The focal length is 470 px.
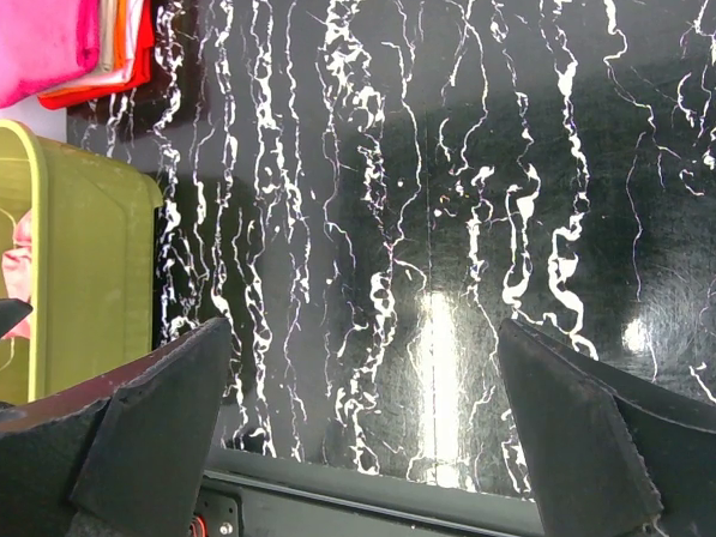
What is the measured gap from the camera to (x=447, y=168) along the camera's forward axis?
0.44 metres

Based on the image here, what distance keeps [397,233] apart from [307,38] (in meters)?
0.24

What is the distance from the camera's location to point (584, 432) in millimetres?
91

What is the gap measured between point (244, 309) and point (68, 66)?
353mm

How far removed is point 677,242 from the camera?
13.69 inches

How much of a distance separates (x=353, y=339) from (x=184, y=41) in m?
0.45

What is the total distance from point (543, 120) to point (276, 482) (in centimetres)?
46.6

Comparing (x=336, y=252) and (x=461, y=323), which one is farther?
(x=336, y=252)

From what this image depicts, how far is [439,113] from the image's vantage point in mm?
441

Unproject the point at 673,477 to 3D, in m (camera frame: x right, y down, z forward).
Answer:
(0.044, 0.029, 0.064)

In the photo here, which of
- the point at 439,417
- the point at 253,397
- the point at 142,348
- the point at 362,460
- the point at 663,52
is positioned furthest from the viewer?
the point at 142,348

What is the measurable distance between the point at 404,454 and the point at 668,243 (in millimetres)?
296

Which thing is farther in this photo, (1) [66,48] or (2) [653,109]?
(1) [66,48]

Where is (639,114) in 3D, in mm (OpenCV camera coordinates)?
(221, -121, 361)

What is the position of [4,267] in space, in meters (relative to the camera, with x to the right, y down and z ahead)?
(-0.504, -0.001, 0.672)

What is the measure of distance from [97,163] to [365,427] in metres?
0.42

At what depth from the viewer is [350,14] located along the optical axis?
0.49 metres

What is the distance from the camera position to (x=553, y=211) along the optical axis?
39.1 cm

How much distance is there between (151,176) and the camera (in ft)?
2.09

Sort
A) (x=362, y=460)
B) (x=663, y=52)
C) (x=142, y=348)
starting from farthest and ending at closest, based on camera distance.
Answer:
(x=142, y=348)
(x=362, y=460)
(x=663, y=52)

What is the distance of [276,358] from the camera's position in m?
0.53

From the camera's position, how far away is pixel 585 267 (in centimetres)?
37.9

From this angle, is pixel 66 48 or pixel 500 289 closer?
pixel 500 289
